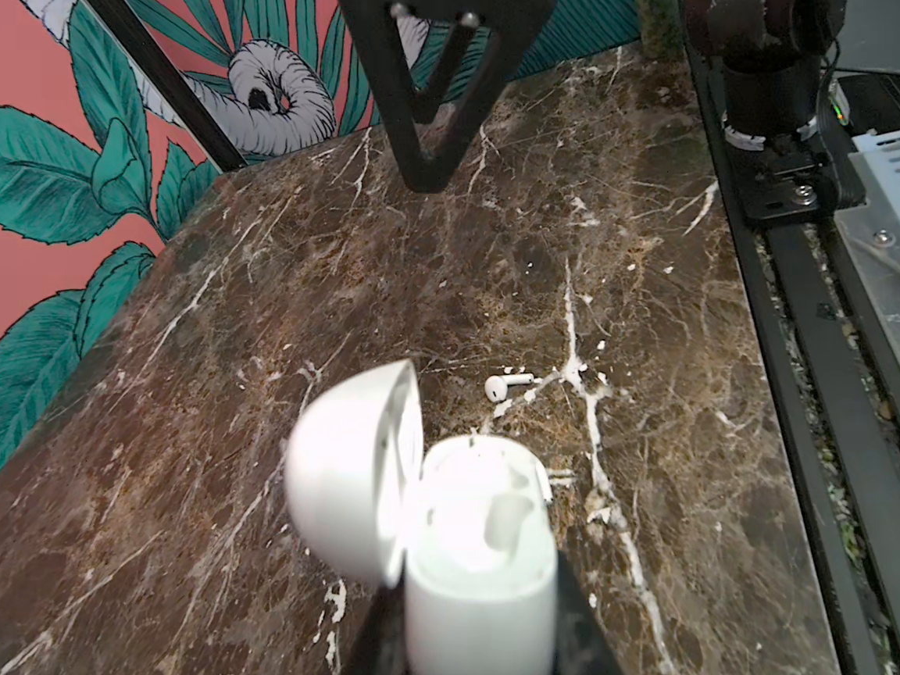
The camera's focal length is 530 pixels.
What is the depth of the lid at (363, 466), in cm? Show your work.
Physical size ≈ 1.9 cm
Opposite edges: (285, 452), (418, 477)
Size in the image = √((418 − 285)² + (477 − 452)²) = 135 px
Distance = focal length × physical size / size in the image = 530 × 1.9 / 135 = 7.5 cm
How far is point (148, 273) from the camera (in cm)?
71.2
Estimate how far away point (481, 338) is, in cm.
40.0
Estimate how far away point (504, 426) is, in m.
0.342
